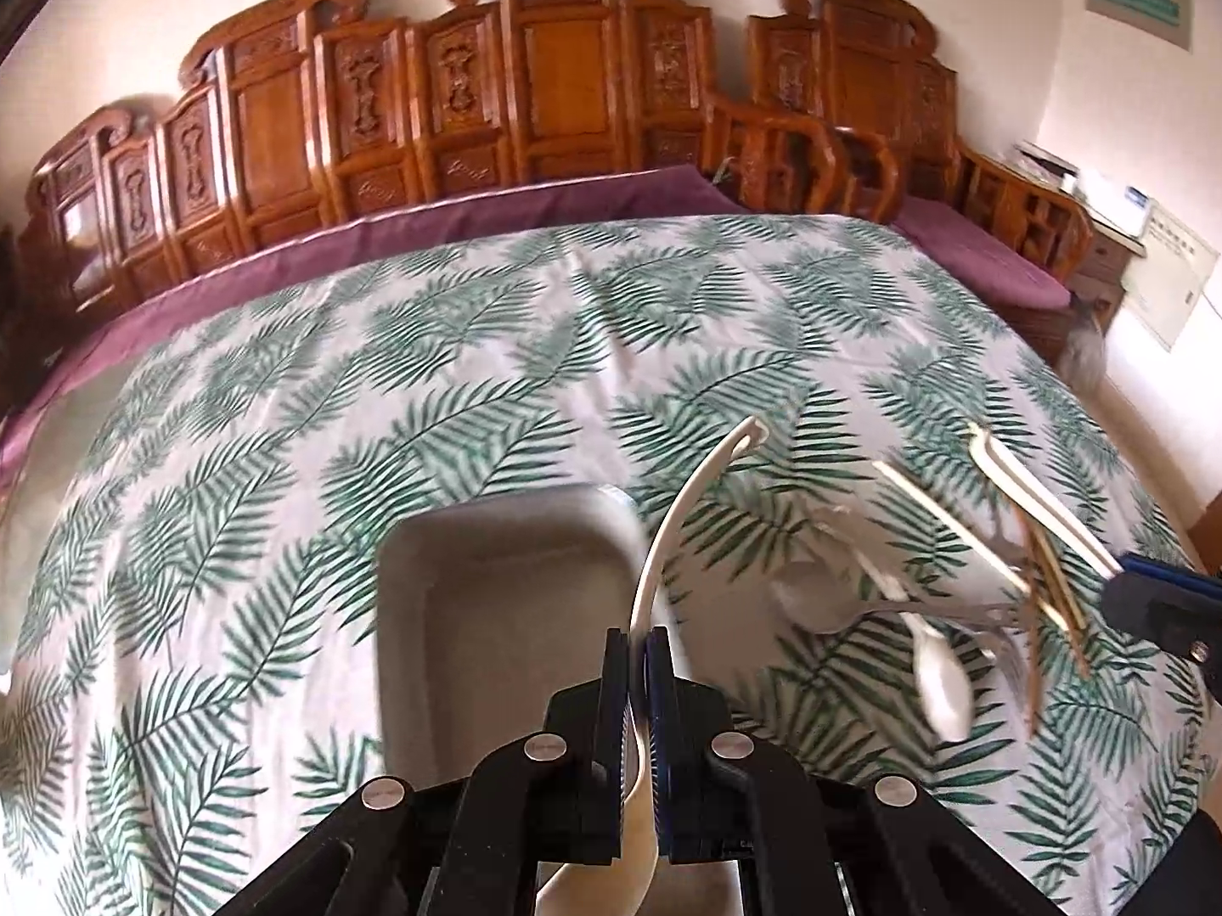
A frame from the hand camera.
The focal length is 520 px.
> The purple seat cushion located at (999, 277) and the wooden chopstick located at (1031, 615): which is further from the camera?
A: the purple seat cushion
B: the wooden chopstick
A
